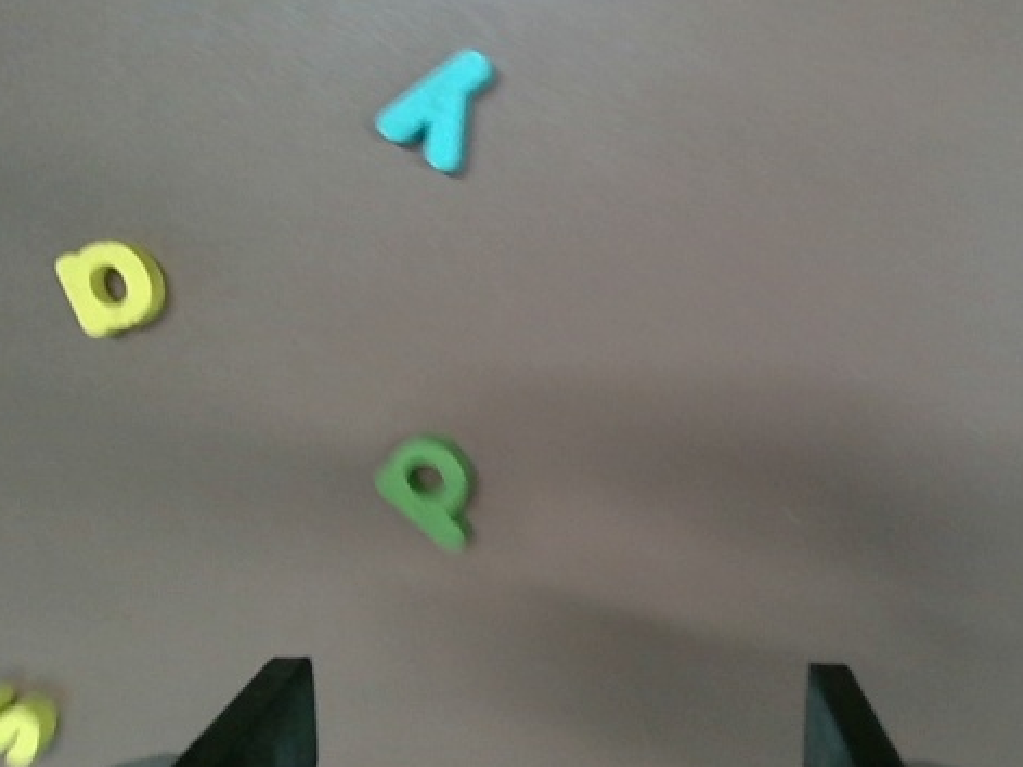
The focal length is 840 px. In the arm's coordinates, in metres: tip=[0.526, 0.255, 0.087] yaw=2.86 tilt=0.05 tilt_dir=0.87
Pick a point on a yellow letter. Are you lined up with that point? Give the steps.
Yellow letter: at (85, 269)
Spot straight below the gripper: (591, 523)
Error right in the image: about -0.143 m
Error up in the image: about 0.080 m
Image right, in the arm's axes = (cos(yaw), sin(yaw)) = (cos(2.86), sin(2.86)) = (-0.961, 0.278)
Image up, in the arm's axes = (-sin(yaw), cos(yaw)) = (-0.278, -0.961)
Move = error right * image right + error up * image up = -0.143 * (-0.961, 0.278) + 0.080 * (-0.278, -0.961) = (0.115, -0.117) m
New position = tip + move = (0.526, 0.255) + (0.115, -0.117) = (0.641, 0.138) m
Distance to move = sqrt(0.115^2 + (-0.117)^2) = 0.164 m
Lined up (within 0.02 m)? 0.164 >= 0.02, so no
